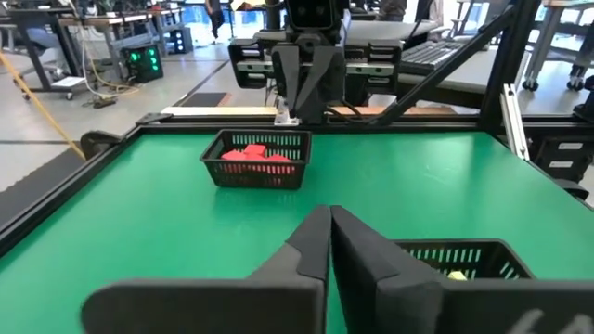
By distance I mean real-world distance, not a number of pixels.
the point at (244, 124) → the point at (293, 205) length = 0.281 meters
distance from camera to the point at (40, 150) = 2.443 meters
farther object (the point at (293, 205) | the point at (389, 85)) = the point at (293, 205)
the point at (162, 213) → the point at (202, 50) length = 5.599 meters
